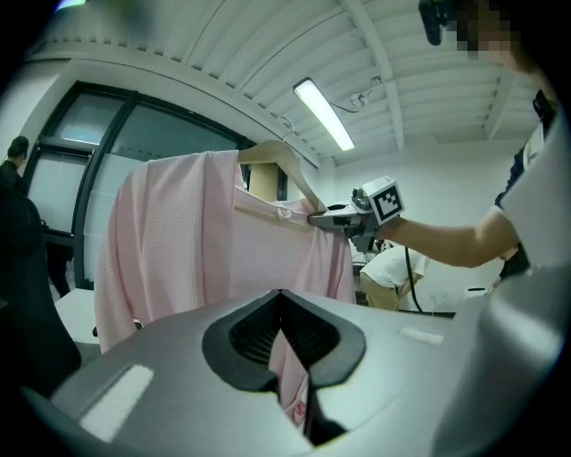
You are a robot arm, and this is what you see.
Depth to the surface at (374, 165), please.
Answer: 204 centimeters
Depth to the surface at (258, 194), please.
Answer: 196 centimeters
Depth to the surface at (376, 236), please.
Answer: 25 centimeters
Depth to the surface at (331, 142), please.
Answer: 211 centimeters
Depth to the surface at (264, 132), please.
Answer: 171 centimeters
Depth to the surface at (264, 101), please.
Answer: 139 centimeters
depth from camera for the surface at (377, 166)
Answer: 200 centimeters
